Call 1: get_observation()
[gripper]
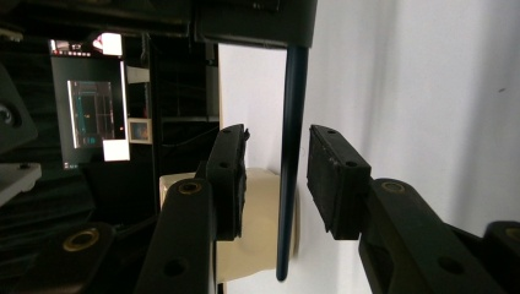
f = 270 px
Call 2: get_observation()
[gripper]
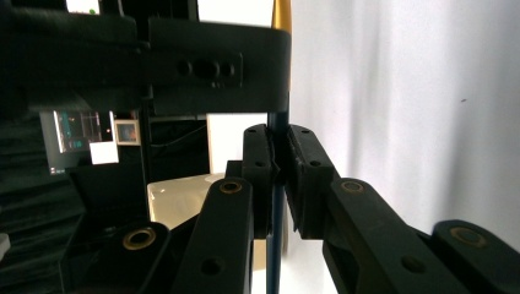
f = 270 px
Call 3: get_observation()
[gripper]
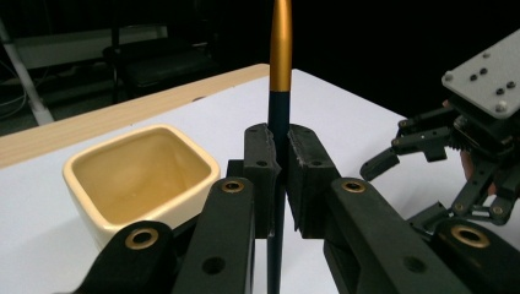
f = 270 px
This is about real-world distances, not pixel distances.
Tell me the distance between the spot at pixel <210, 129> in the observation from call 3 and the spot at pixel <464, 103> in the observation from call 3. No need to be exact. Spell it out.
thirty-one centimetres
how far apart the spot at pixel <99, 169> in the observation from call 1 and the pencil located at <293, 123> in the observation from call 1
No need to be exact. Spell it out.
one hundred eighty-five centimetres
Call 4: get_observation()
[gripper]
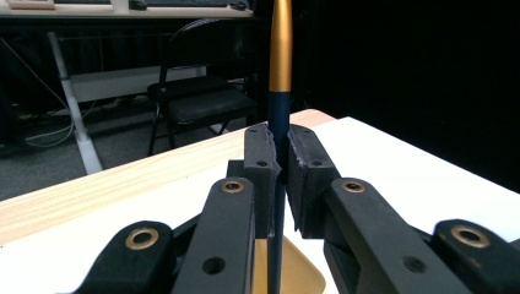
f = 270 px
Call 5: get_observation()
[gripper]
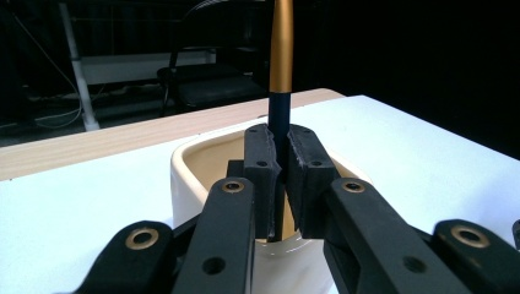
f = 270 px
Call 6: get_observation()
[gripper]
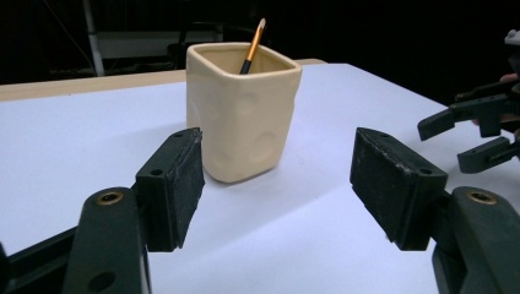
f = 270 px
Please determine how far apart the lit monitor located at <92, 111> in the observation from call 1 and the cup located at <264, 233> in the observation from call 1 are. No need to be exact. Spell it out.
one hundred sixty-eight centimetres
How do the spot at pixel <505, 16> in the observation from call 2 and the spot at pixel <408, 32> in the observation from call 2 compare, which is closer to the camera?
the spot at pixel <505, 16> in the observation from call 2
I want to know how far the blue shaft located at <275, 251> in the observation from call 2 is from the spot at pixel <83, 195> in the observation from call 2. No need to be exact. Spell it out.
one hundred ninety centimetres
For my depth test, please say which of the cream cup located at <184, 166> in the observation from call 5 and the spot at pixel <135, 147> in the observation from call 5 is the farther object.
the spot at pixel <135, 147> in the observation from call 5
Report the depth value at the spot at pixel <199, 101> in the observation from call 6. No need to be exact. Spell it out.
twenty-three centimetres
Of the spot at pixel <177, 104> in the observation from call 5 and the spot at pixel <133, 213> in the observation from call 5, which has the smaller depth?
the spot at pixel <133, 213> in the observation from call 5
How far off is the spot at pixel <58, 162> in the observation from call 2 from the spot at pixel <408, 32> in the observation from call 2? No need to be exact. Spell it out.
one hundred ninety-three centimetres
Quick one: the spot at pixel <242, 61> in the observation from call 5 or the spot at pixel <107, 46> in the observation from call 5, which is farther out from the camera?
the spot at pixel <242, 61> in the observation from call 5
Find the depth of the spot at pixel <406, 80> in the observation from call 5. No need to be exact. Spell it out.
one hundred four centimetres
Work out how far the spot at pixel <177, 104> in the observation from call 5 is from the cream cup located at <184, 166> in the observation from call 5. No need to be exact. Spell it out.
one hundred centimetres
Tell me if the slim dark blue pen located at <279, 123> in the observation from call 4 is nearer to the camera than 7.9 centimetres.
no
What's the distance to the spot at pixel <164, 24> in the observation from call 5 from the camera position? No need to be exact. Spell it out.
one hundred seventy-nine centimetres
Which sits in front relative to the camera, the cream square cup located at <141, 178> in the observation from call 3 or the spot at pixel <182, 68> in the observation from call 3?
the cream square cup located at <141, 178> in the observation from call 3
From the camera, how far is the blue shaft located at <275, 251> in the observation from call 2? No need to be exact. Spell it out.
eleven centimetres
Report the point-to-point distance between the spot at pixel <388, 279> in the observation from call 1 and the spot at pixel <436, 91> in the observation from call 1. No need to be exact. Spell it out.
nine centimetres
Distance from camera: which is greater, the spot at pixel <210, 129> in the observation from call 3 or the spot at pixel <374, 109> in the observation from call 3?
the spot at pixel <374, 109> in the observation from call 3
